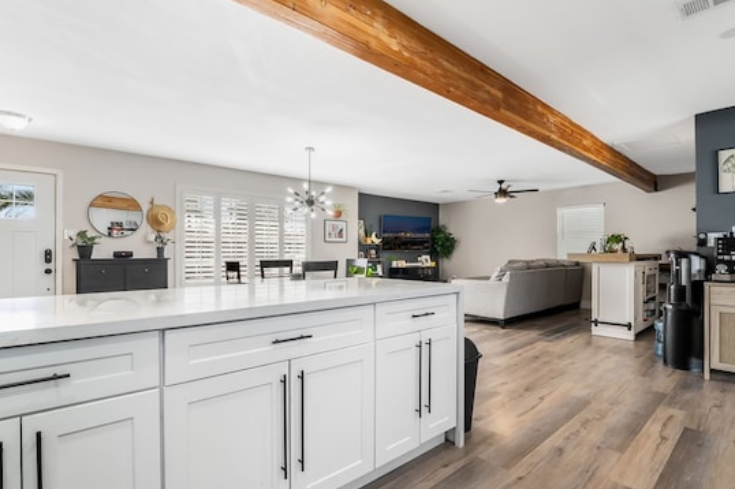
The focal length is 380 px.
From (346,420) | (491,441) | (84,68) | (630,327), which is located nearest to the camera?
(346,420)

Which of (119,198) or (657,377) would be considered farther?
(119,198)

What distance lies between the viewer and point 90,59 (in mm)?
2815

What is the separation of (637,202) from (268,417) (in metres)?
7.98

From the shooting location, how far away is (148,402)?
47.0 inches

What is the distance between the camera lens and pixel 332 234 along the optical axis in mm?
7581

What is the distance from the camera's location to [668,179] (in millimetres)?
6742

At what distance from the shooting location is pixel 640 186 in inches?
248

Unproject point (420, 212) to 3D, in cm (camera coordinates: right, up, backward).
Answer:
(142, 83, -1012)

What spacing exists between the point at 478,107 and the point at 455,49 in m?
0.46

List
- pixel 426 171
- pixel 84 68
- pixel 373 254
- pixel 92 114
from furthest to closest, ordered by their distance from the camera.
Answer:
pixel 373 254 → pixel 426 171 → pixel 92 114 → pixel 84 68

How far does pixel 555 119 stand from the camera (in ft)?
12.4

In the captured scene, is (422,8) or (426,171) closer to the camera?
(422,8)

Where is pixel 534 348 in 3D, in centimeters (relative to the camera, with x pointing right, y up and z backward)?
(192, -120, -424)

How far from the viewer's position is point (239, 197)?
6437 millimetres

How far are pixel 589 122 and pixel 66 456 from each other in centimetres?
483

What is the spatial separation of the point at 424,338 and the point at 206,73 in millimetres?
2519

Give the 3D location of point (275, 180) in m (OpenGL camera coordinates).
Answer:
(-1.58, 1.09, -6.80)

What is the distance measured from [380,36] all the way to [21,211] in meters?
4.81

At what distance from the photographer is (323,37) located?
2130 millimetres

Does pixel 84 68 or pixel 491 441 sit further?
pixel 84 68

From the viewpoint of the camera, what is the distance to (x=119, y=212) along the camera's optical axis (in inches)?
210

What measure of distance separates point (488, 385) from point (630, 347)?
7.80 ft
